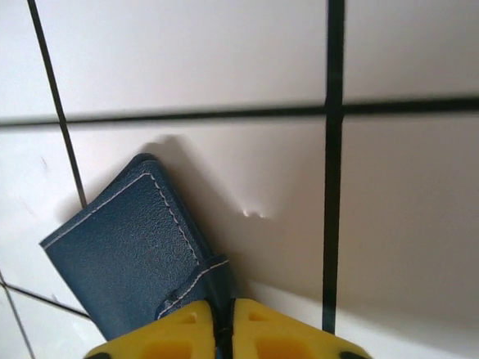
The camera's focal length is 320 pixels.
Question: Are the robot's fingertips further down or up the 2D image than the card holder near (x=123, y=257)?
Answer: down

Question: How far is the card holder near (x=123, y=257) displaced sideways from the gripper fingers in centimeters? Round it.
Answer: 3 centimetres left

